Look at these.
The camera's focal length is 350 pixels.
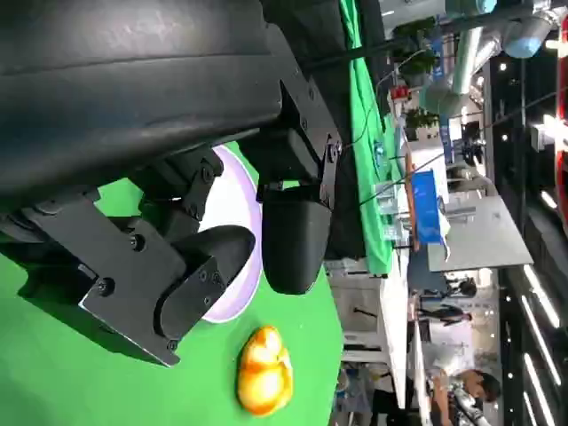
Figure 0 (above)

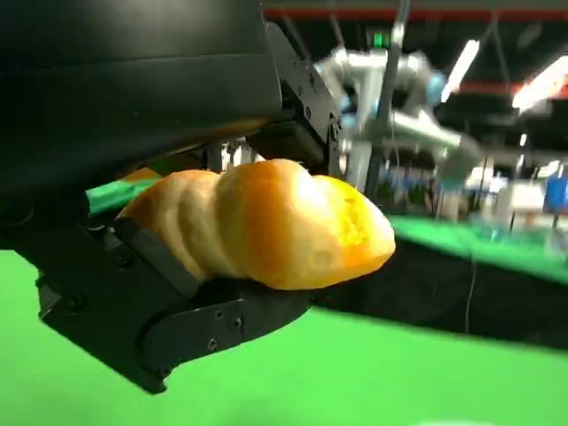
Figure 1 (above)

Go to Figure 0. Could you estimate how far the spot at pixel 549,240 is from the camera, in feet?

14.6 ft.

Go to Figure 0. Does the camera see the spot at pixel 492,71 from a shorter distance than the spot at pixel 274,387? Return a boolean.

False

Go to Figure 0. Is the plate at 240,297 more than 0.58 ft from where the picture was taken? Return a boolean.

True

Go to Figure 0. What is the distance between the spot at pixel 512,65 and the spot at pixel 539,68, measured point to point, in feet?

1.0 ft.

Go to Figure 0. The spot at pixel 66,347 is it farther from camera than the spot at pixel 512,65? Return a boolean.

False

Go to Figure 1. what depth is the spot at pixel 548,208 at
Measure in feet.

2.6 ft.

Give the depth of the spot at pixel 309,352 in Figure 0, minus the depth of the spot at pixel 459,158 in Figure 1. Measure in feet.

-2.2 ft.

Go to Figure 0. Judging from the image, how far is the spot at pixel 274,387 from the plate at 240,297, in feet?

0.4 ft.

